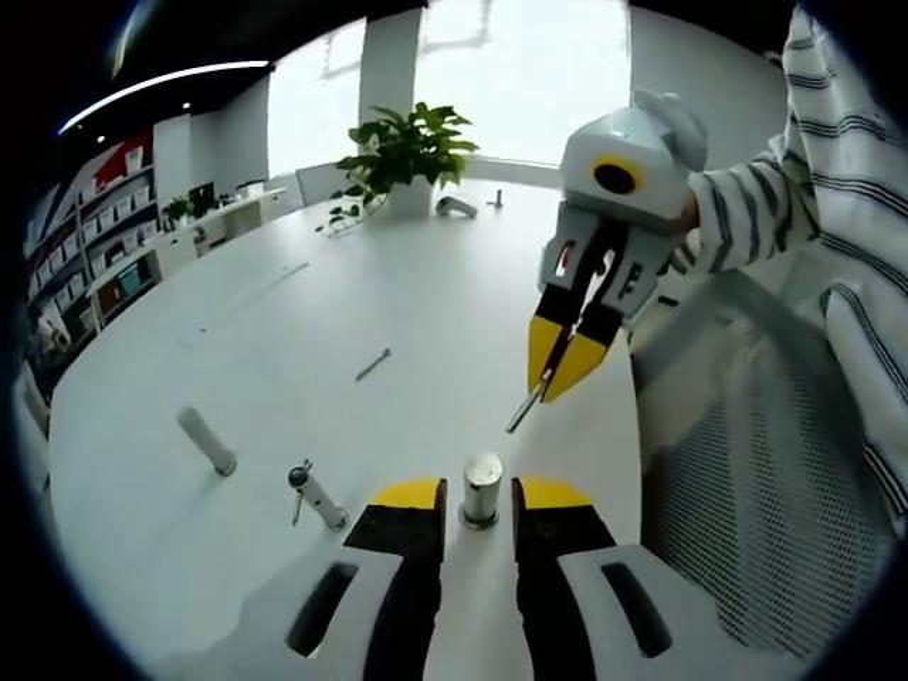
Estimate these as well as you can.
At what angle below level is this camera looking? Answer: Approximately 36°
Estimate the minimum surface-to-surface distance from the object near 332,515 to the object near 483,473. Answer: Approximately 75 mm
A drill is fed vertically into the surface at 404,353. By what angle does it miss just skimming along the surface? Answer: Approximately 90°
